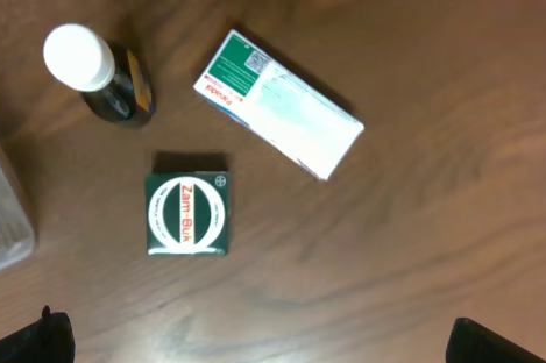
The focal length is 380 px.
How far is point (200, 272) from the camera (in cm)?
31.2
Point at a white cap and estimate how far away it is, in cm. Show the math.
Pixel: (78, 56)
Edge pixels: (63, 81), (95, 34)
Size in the image = √((95 - 63)² + (81 - 34)²) = 57 px
Physical size ≈ 2.8 cm
Distance from the camera = focal length · physical size / size in the image = 380 · 2.8 / 57 = 18.7 cm
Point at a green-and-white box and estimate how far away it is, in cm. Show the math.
Pixel: (246, 83)
Edge pixels: (213, 59), (343, 154)
Size in the image = √((343 - 213)² + (154 - 59)²) = 161 px
Physical size ≈ 11.8 cm
Distance from the camera = focal length · physical size / size in the image = 380 · 11.8 / 161 = 27.9 cm
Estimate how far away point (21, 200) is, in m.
0.298
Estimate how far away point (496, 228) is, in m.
0.323
